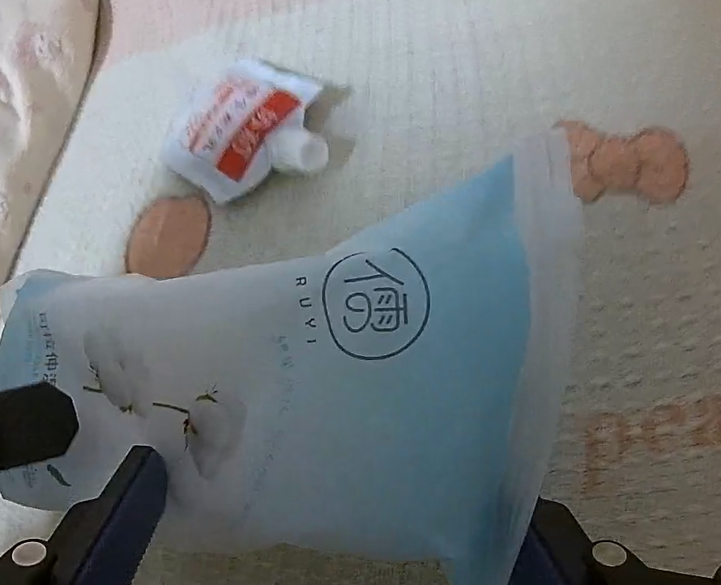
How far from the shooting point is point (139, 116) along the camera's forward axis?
0.929 feet

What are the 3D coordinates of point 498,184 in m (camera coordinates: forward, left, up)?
(0.098, -0.029, 0.022)

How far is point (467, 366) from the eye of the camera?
91mm

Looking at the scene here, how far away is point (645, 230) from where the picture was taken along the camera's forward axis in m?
0.15

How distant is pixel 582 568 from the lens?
0.228 ft

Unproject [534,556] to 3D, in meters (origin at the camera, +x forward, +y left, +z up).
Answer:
(0.077, -0.032, -0.047)

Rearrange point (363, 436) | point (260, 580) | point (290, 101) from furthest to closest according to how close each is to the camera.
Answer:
point (290, 101), point (260, 580), point (363, 436)

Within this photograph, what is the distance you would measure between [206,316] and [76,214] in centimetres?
21.9

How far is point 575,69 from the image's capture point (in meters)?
0.18

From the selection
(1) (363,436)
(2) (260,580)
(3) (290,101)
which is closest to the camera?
(1) (363,436)

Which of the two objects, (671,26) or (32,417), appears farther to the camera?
(671,26)

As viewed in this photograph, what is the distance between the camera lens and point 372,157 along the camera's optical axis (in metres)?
0.20

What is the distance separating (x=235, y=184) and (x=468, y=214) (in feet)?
0.48

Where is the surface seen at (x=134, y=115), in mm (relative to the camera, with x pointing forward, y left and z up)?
(286, 145, 118)

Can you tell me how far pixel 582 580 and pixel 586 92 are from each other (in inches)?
6.95

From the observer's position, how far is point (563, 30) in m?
0.19

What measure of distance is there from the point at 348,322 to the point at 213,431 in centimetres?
4.0

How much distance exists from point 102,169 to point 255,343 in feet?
0.78

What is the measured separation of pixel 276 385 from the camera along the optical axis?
0.10 meters

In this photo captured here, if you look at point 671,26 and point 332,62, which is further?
point 332,62

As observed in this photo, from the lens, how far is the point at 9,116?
284 mm

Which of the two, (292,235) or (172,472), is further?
(292,235)

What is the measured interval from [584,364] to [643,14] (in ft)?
0.55
